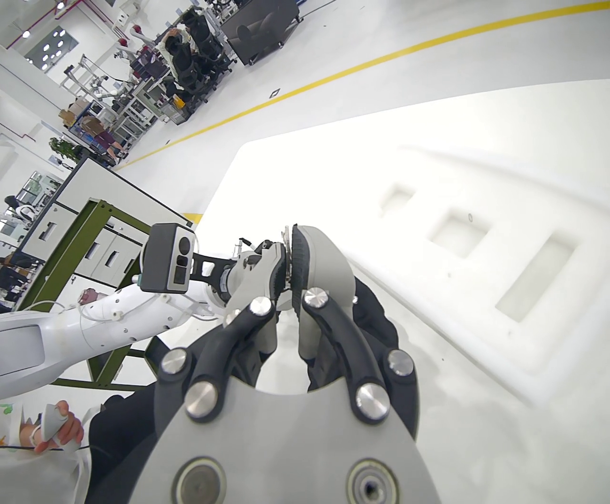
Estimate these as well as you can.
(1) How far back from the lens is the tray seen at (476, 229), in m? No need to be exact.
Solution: 0.25m
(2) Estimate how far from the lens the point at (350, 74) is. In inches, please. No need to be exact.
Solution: 71in
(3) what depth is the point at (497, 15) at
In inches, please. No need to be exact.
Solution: 48in
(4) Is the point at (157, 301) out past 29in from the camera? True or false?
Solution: false
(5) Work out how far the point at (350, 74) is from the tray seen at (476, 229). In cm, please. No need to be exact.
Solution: 207cm
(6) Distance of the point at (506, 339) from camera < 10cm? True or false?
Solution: false
